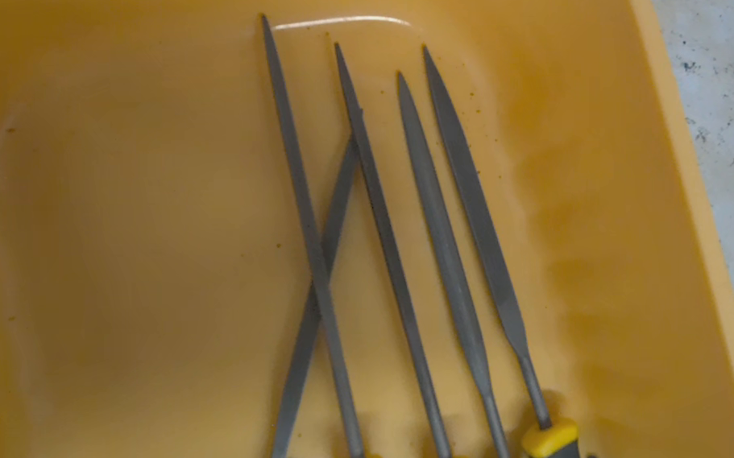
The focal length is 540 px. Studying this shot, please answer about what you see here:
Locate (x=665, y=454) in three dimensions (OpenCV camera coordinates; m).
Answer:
(0.079, 0.055, 0.140)

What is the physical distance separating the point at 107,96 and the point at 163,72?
14 mm

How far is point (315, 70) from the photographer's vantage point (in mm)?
155

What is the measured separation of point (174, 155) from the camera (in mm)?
148

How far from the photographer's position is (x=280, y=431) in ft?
0.500

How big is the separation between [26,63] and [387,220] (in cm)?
9.4

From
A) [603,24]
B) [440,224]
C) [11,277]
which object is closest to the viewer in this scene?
[603,24]

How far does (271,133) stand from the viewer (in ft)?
0.502

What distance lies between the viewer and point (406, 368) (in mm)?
161

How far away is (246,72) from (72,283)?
65 mm

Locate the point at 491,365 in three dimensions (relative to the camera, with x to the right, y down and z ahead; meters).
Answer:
(0.039, 0.038, 0.167)

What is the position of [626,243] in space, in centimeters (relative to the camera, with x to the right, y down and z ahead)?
(6.6, 0.3, 13.1)

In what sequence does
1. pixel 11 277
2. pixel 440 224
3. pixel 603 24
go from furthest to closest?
pixel 440 224 → pixel 11 277 → pixel 603 24

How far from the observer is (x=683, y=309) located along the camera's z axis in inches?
4.73

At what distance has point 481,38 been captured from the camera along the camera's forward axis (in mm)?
156

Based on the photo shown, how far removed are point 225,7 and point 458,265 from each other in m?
0.093

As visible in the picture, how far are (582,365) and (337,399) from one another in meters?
0.074

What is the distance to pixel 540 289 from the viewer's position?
6.58 inches

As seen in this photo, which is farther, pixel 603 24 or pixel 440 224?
pixel 440 224

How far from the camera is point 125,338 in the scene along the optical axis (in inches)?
5.73

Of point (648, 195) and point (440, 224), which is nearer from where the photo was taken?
point (648, 195)

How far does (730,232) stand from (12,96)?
0.230 metres

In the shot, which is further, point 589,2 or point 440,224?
point 440,224
